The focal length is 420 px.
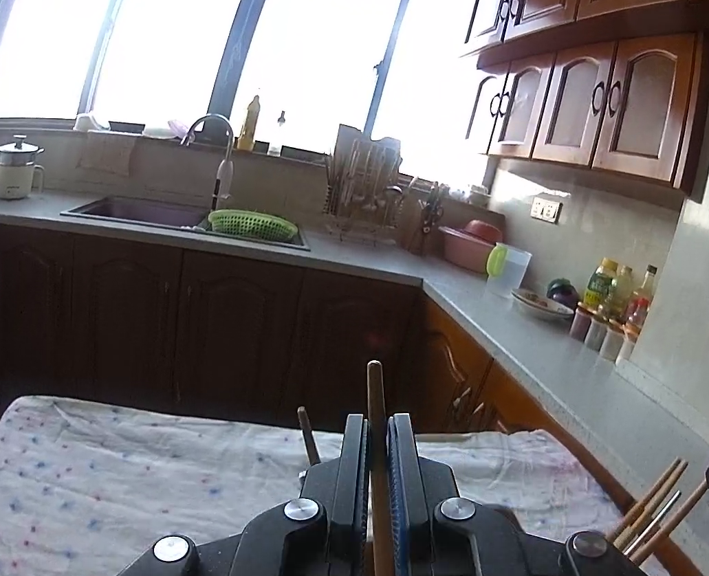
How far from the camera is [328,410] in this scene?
1347mm

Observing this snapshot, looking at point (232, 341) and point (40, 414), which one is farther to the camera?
point (232, 341)

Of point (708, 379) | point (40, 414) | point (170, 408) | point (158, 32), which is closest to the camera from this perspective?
point (40, 414)

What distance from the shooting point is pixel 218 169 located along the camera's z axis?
5.008 feet

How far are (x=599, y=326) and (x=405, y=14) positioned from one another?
160.3 centimetres

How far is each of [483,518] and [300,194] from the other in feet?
5.337

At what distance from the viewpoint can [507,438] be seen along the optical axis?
0.568m

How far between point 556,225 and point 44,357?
188.6cm

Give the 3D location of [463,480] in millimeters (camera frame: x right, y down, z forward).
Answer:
(133, 236, 470)

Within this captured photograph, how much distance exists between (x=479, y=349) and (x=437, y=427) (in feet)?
0.823

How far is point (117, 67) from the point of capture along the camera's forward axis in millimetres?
1496

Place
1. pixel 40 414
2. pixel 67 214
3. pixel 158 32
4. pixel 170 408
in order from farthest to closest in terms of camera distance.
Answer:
pixel 158 32
pixel 170 408
pixel 67 214
pixel 40 414

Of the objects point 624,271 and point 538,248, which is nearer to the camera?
point 624,271

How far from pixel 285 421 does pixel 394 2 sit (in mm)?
1844

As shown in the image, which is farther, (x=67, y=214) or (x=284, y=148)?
(x=284, y=148)

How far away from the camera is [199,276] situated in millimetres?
1140

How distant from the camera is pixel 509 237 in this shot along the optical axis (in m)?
1.799

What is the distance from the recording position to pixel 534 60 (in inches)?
50.12

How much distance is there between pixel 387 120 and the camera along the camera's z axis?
71.91 inches

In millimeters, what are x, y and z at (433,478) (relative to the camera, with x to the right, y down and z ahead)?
(19, 47, 95)

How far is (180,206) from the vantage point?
4.841 feet

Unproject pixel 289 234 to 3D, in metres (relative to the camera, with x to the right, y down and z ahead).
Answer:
(-0.203, -0.166, 1.300)

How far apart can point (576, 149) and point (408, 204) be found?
713 millimetres
